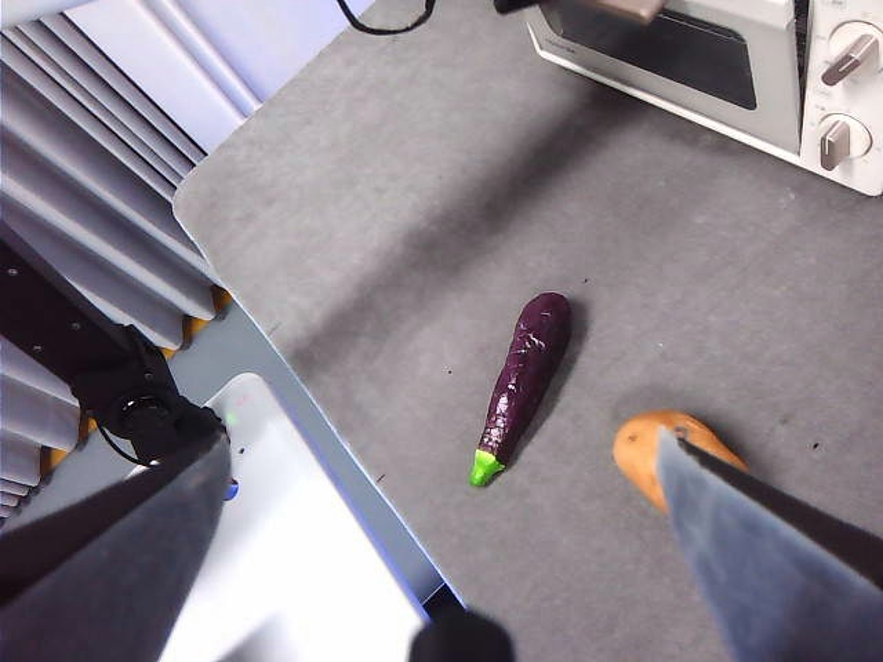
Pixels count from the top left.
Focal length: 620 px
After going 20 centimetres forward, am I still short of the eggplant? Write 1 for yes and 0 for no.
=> 1
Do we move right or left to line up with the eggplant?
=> right
